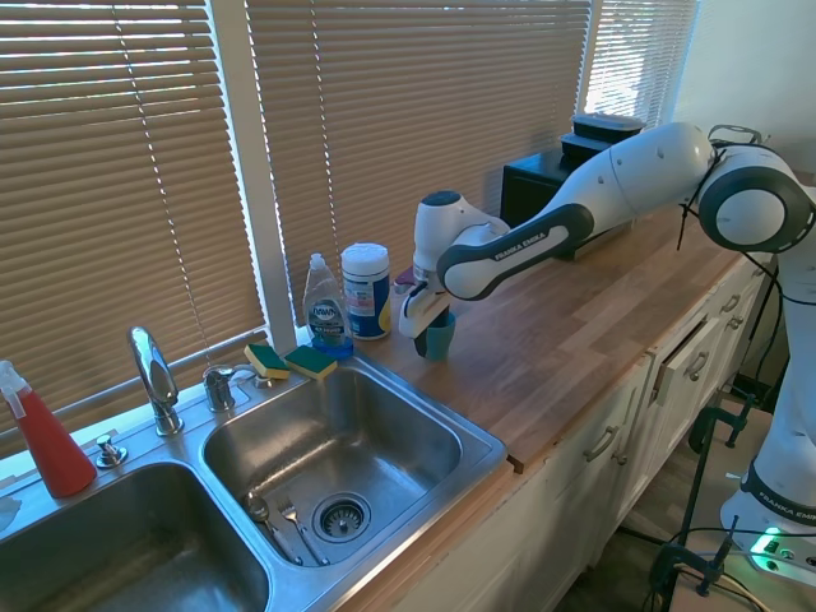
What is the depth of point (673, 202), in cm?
71.6
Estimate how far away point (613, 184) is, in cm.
71.1
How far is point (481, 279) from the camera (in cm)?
80.7
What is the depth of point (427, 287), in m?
0.962
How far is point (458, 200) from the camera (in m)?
0.877
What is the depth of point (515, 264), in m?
0.783
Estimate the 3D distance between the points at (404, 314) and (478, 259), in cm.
21.6
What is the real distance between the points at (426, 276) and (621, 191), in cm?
36.8
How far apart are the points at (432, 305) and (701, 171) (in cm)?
49.7
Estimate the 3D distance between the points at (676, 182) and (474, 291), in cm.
31.8
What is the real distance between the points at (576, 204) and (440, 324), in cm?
45.5
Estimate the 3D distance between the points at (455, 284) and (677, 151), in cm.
35.6
